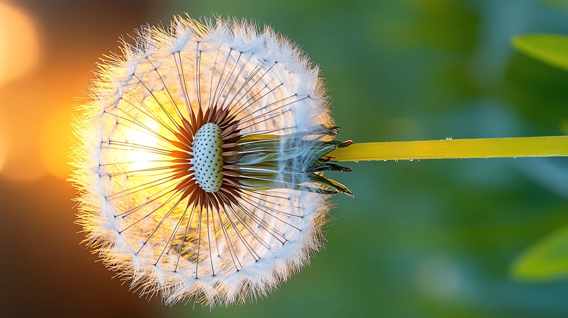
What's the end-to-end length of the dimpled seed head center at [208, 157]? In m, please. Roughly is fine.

0.01 m

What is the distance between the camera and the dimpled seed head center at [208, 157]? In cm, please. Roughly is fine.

8 cm

